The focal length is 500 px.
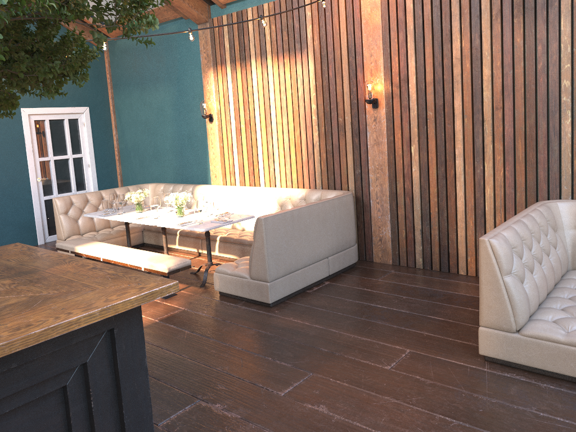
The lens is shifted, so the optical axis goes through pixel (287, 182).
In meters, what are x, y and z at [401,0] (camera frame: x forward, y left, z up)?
(5.21, -1.19, 1.90)

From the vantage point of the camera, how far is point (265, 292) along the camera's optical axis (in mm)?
4595

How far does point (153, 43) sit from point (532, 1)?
350cm

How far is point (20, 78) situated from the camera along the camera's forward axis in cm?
278

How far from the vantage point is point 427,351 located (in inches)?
141

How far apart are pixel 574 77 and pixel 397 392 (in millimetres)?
3104

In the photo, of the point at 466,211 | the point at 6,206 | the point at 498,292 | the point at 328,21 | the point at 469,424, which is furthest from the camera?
the point at 6,206

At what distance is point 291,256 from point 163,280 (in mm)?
2571

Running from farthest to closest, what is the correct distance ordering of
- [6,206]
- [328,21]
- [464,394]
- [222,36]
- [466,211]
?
[6,206]
[222,36]
[328,21]
[466,211]
[464,394]

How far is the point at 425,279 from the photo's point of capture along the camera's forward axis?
5.13 metres

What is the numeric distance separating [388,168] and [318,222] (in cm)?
109

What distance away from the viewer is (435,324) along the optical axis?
158 inches

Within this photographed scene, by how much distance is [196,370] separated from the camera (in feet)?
11.5

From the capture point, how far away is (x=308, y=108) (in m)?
6.17

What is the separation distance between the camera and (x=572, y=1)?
4290 mm

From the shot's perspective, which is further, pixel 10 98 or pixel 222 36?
pixel 222 36

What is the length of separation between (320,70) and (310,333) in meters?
3.24

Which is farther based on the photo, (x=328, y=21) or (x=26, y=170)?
(x=26, y=170)

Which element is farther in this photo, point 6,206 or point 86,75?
point 6,206

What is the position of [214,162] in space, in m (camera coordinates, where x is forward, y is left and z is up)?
(7.43, 1.10, 0.29)

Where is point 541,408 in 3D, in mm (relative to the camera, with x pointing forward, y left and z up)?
(2806, -1429, -1272)

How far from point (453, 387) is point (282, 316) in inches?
67.2

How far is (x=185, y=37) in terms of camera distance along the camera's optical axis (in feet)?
24.8
